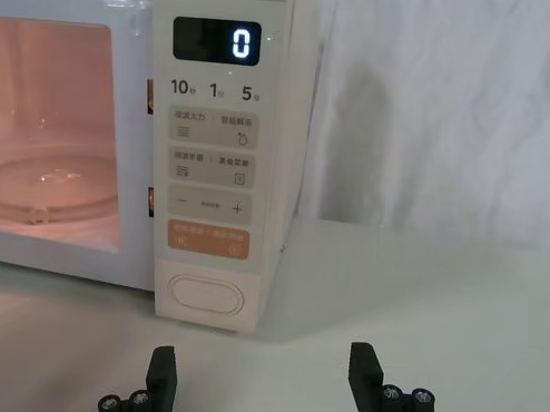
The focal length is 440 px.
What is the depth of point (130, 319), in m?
0.36
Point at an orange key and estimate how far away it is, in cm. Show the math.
Location: (209, 239)
Edge pixels: (169, 233), (249, 245)
Size in pixels = √((249 − 169)² + (245 − 233)²) = 81 px
Actual size ≈ 5.8 cm
Depth = focal length × actual size ÷ size in pixels = 440 × 5.8 ÷ 81 = 31.5 cm
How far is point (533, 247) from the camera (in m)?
0.62
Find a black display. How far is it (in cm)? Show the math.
Location: (218, 41)
Edge pixels: (173, 37), (259, 44)
Size in pixels = √((259 − 173)² + (44 − 37)²) = 86 px
Actual size ≈ 5.1 cm
Depth = focal length × actual size ÷ size in pixels = 440 × 5.1 ÷ 86 = 26.1 cm
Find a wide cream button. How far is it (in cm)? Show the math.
Location: (207, 296)
Edge pixels: (168, 286), (243, 302)
Size in pixels = √((243 − 168)² + (302 − 286)²) = 77 px
Actual size ≈ 5.8 cm
Depth = focal length × actual size ÷ size in pixels = 440 × 5.8 ÷ 77 = 33.1 cm
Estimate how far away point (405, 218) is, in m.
0.63
